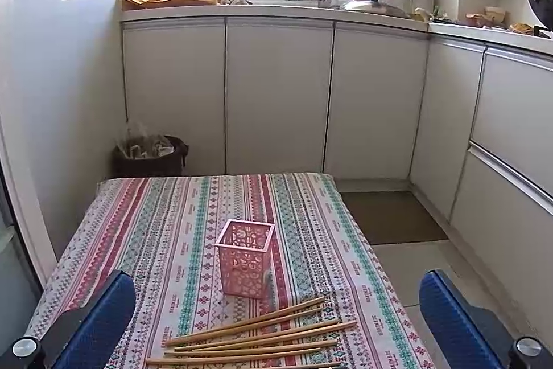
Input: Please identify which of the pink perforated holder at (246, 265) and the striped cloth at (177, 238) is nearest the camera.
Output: the pink perforated holder
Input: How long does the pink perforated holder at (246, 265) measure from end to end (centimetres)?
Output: about 13 cm
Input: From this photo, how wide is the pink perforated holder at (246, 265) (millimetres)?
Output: about 81 mm
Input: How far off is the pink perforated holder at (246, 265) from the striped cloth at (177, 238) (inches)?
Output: about 9 in
